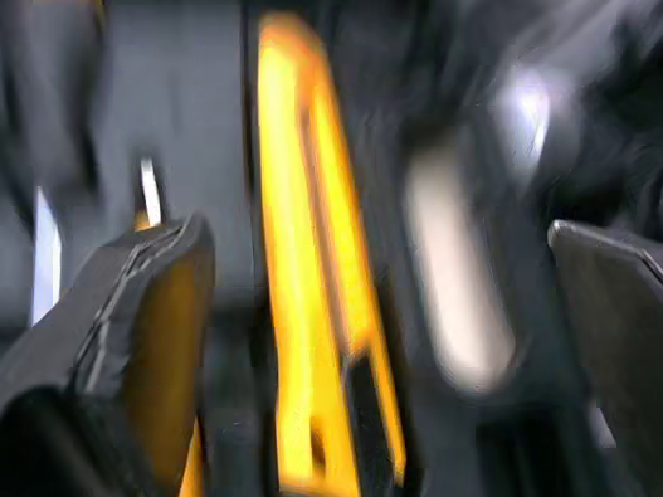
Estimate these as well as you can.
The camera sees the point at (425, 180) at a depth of one hundred seventy-nine millimetres.
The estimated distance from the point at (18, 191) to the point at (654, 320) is one hundred sixty-five millimetres.
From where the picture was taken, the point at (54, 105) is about one hundred sixty-seven millimetres away.
